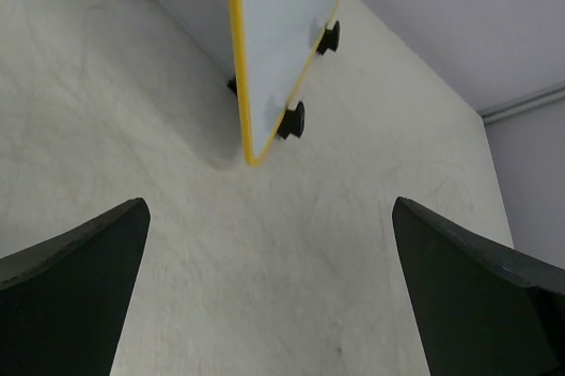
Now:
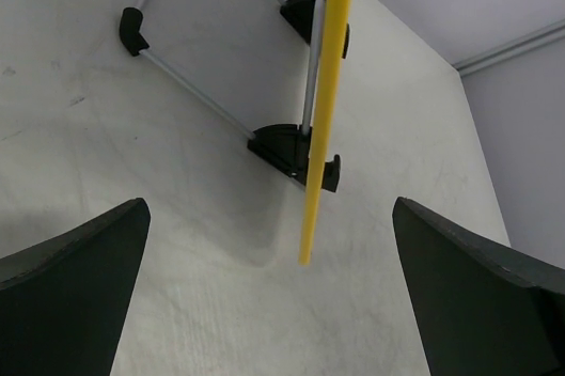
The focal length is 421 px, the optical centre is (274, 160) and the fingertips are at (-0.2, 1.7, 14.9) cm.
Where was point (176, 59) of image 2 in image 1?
[179, 7]
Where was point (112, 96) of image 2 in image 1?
[122, 13]
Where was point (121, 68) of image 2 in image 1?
out of view
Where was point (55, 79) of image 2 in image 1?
out of view
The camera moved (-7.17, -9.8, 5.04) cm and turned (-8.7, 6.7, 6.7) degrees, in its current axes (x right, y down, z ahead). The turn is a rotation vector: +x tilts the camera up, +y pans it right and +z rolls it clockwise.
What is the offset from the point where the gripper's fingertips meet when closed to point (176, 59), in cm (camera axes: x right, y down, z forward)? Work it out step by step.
Match in image 1: (179, 7)
Lens distortion: small
With the camera's turn undone = (179, 7) rotated by (8.7, -6.7, -6.7) degrees = (93, -61)
Shift in y = -61 - 59 = -120 px
Pixels from centre = -61 - 160 = -221 px
Depth = (focal length * move down - pixels from centre * move ahead) / shift = (421 * (-9.8) - (-221) * 5.04) / (-120) = (-4125.8 - (-1113.84)) / (-120) = -3011.96 / (-120) = 25.1 cm
Right of the camera = (x - centre x) * depth / focal length = (176 - 274) * 25.1 / 421 = -5.8 cm
Down from the camera = (y - centre y) * depth / focal length = (59 - 160) * 25.1 / 421 = -6.0 cm
From the fingertips = (right, down, depth) - fingertips = (-5.8, -6.0, 25.1) - (-0.2, 1.7, 14.9) = (-5.6, -7.7, 10.2) cm
Between the fingers? no
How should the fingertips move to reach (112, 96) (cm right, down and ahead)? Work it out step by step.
Match in image 1: (122, 13)
Lens distortion: small
With the camera's turn undone = (122, 13) rotated by (8.7, -6.7, -6.7) degrees = (28, -49)
Shift in y = -49 - 96 = -145 px
Pixels from centre = -49 - 160 = -209 px
Depth = (focal length * move down - pixels from centre * move ahead) / shift = (421 * (-9.8) - (-209) * 5.04) / (-145) = (-4125.8 - (-1053.36)) / (-145) = -3072.44 / (-145) = 21.2 cm
Right of the camera = (x - centre x) * depth / focal length = (112 - 274) * 21.2 / 421 = -8.2 cm
Down from the camera = (y - centre y) * depth / focal length = (96 - 160) * 21.2 / 421 = -3.2 cm
From the fingertips = (right, down, depth) - fingertips = (-8.2, -3.2, 21.2) - (-0.2, 1.7, 14.9) = (-8.0, -4.9, 6.3) cm
Between the fingers? no
